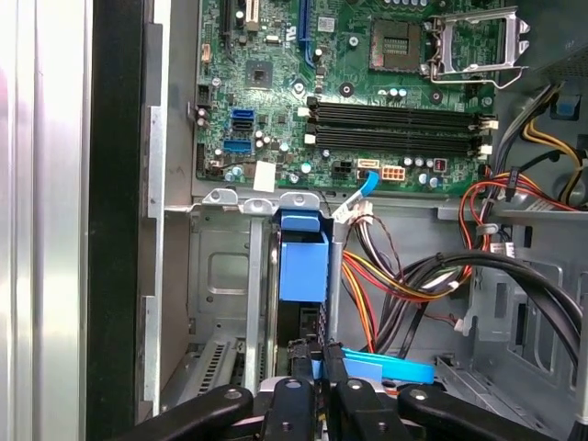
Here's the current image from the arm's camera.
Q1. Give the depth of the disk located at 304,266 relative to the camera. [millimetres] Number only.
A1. 160

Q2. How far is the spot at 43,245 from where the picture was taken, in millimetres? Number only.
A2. 135

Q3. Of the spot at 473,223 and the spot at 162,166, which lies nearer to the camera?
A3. spot at 162,166

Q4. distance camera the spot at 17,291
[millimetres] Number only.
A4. 134

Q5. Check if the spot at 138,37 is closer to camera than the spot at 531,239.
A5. yes

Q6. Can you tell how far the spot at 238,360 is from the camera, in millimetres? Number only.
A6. 271

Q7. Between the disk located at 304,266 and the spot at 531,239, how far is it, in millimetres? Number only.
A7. 189

